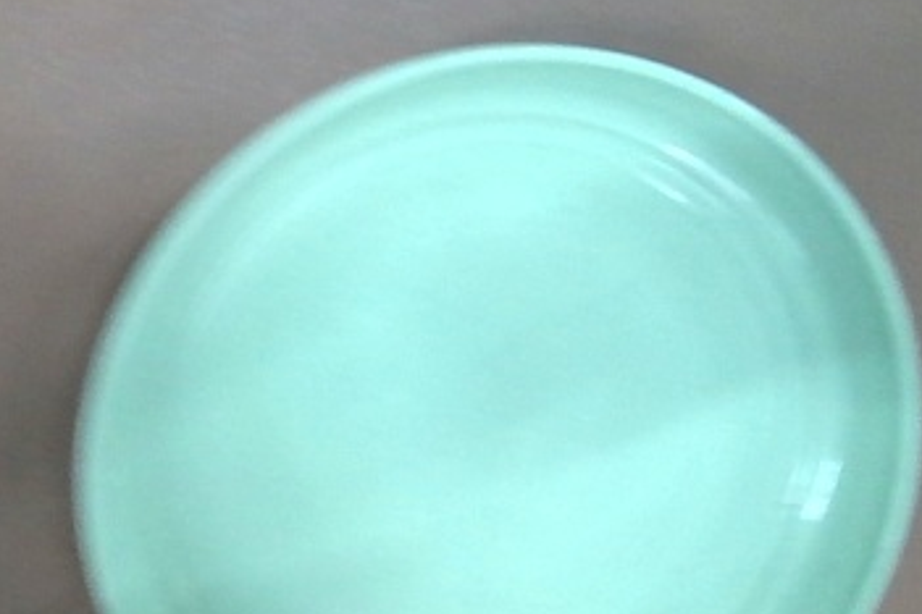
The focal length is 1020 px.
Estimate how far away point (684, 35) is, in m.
0.240
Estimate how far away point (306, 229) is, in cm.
23.9
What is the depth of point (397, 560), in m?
0.263
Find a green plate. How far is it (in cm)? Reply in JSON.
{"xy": [526, 379], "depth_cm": 25.5}
